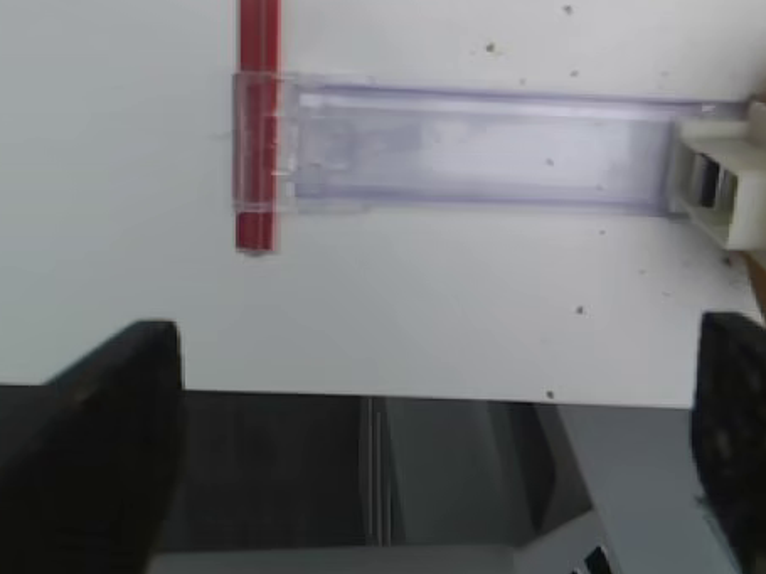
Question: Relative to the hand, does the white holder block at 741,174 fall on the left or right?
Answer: right

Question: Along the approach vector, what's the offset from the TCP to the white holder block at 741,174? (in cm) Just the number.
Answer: 7.8

